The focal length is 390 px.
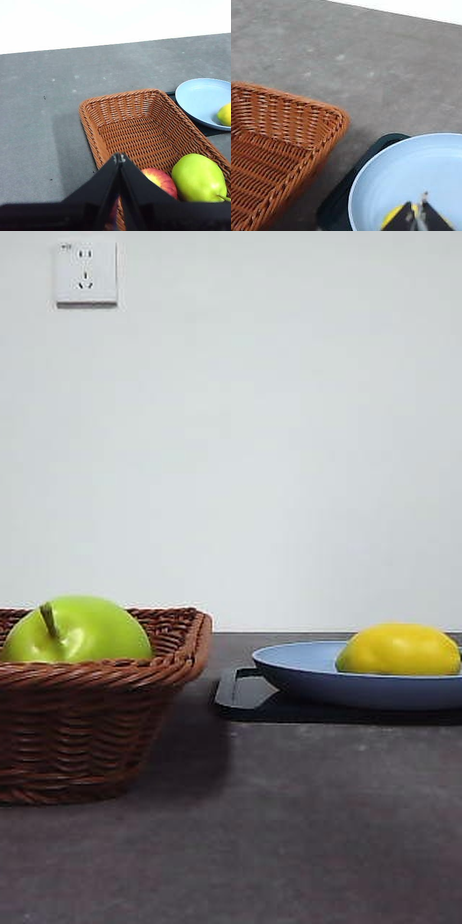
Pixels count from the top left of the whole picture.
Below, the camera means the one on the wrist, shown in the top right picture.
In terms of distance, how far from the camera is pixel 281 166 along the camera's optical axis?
487 millimetres

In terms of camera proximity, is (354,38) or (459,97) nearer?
(459,97)

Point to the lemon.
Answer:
(393, 214)

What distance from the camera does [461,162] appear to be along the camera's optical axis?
17.36 inches

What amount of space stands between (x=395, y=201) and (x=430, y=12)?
48.6cm

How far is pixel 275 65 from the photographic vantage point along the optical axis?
2.318 ft

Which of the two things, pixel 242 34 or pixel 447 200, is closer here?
pixel 447 200

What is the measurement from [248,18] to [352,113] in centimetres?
42.6

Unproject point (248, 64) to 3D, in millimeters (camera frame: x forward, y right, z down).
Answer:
(720, -163, -86)

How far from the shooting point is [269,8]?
912 millimetres

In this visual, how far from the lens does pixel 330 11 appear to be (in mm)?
866

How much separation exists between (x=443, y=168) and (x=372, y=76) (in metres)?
0.24

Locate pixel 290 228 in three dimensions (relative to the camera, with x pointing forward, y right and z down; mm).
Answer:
(422, -57, 117)

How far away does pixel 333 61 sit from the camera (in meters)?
0.69

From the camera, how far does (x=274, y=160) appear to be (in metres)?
0.50

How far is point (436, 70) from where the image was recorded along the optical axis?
632 mm

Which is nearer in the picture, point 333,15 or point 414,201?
point 414,201

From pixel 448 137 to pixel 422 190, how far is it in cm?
7.5
